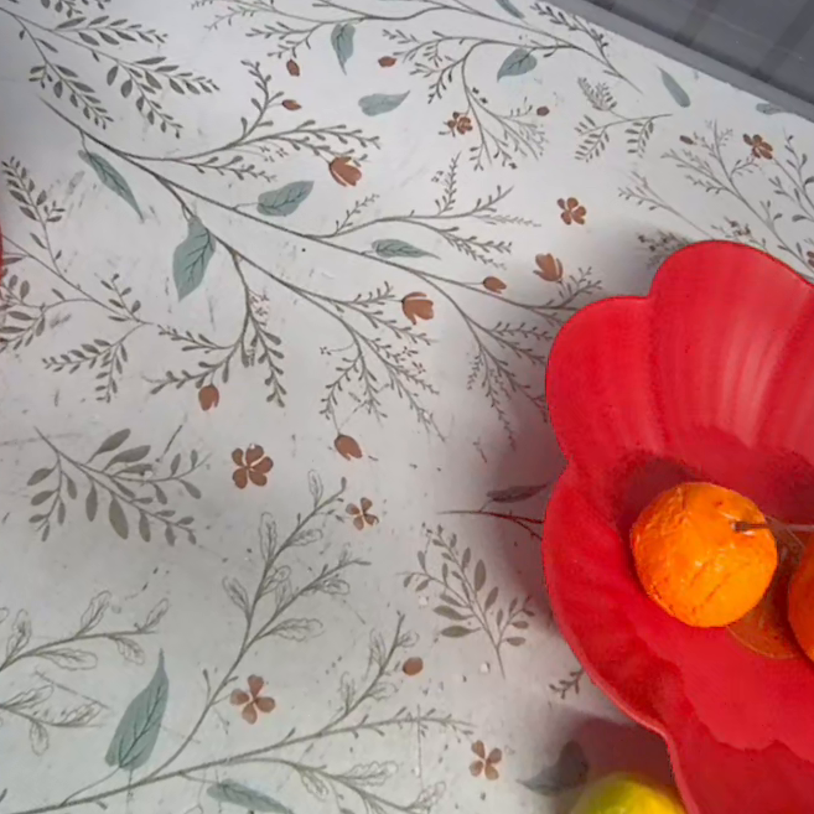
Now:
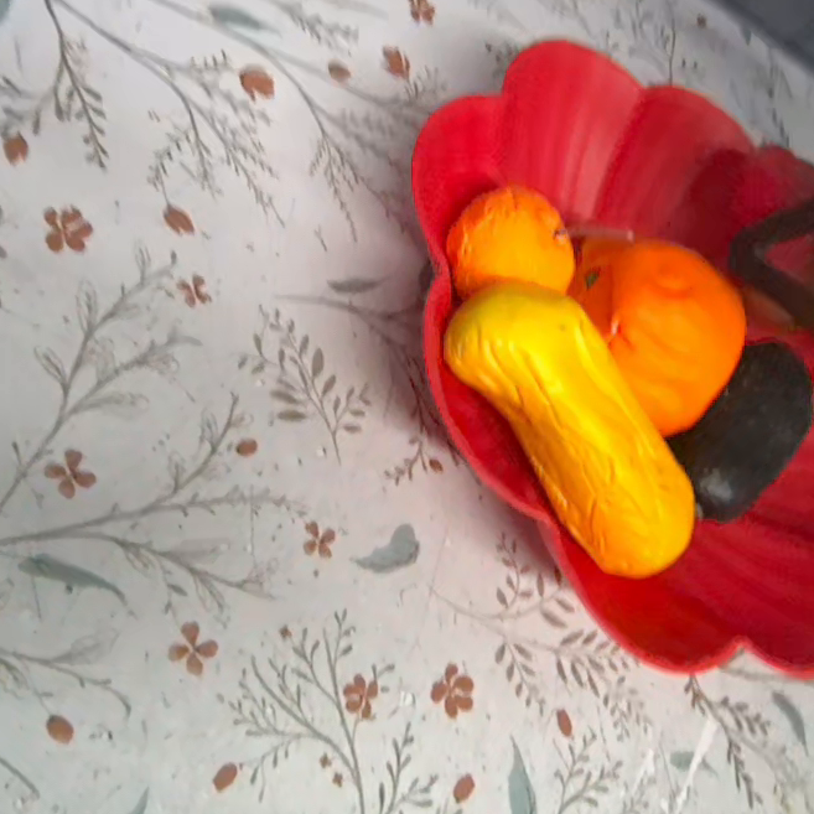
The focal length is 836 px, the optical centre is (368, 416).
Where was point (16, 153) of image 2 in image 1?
[209, 401]
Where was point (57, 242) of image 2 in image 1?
[242, 478]
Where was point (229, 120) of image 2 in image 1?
[393, 346]
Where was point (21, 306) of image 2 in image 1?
[212, 541]
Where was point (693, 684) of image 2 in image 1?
out of view
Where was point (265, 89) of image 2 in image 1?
[425, 312]
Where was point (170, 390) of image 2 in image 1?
[341, 613]
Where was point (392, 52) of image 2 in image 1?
[544, 258]
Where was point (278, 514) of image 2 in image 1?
[444, 734]
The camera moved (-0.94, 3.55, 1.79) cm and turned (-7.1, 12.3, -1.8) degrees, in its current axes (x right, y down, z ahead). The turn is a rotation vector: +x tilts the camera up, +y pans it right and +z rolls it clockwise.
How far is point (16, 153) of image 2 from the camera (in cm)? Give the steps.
In image 1: (209, 401)
Lens distortion: small, but non-square pixels can throw off triangulation
Estimated depth ≈ 28.0 cm
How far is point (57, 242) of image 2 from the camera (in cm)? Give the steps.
In image 1: (242, 478)
Lens distortion: small, but non-square pixels can throw off triangulation
Estimated depth ≈ 27.7 cm
